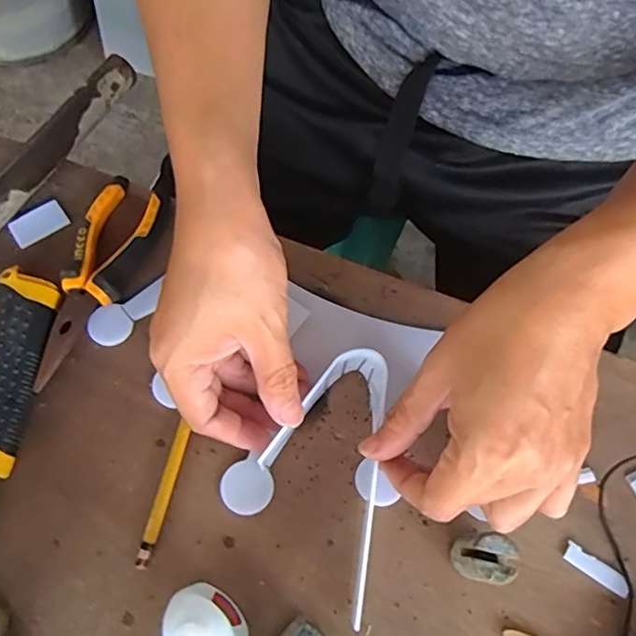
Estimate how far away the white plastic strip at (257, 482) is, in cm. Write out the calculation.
Edges: (385, 360), (352, 631)
Physical size: about 16.2 cm
Size in pixels = sqrt((385 - 352)^2 + (631 - 360)^2) = 273 px
Focal length: about 570 px
Distance = focal length * physical size / size in pixels = 570 * 16.2 / 273 = 33.8 cm
